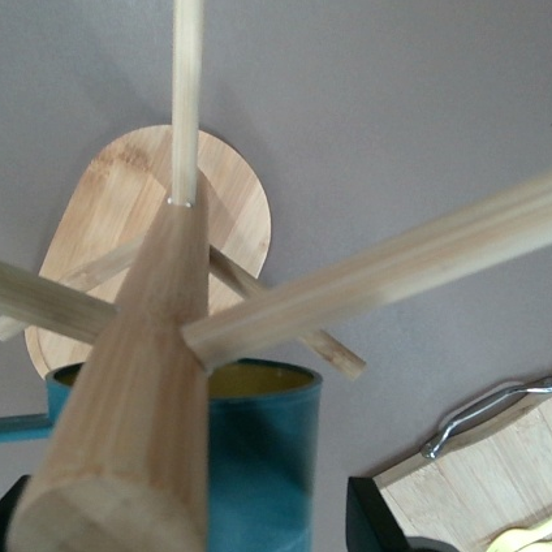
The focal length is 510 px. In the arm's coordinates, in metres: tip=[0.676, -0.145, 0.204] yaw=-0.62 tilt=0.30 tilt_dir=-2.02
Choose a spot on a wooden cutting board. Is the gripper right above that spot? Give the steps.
Wooden cutting board: pixel (507, 473)
Where the gripper would land: (198, 293)
Gap right in the picture ~ 0.248 m
Gap up in the picture ~ -0.162 m
Picture right, in the arm's axes = (cos(yaw), sin(yaw)) = (cos(-0.62), sin(-0.62)) = (0.814, -0.581)
Picture up, in the arm's axes = (-sin(yaw), cos(yaw)) = (0.581, 0.814)
Move = gap right * picture right + gap up * picture up = 0.248 * (0.814, -0.581) + (-0.162) * (0.581, 0.814) = (0.108, -0.276) m
Target = tip + move = (0.676, -0.145) + (0.108, -0.276) = (0.784, -0.421) m
Length of the move = sqrt(0.108**2 + (-0.276)**2) = 0.296 m
Lined up (within 0.02 m)? 0.296 >= 0.02, so no
